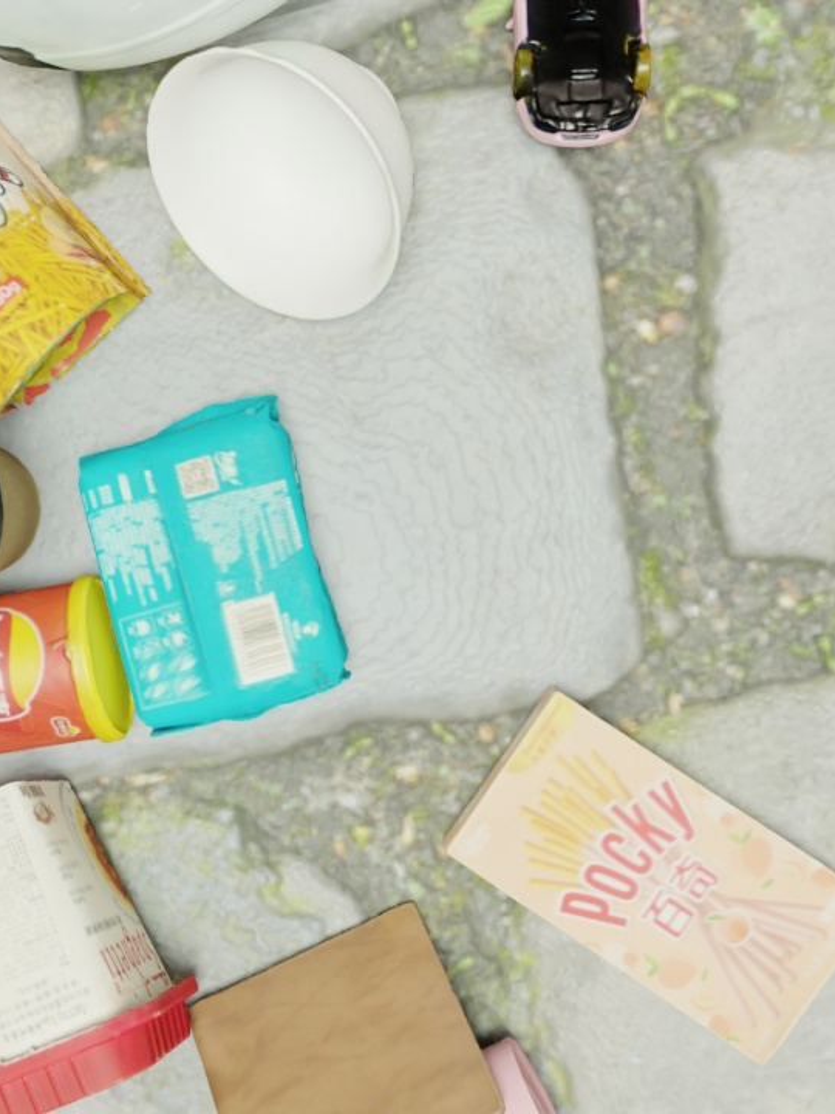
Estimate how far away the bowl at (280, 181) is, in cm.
57.4
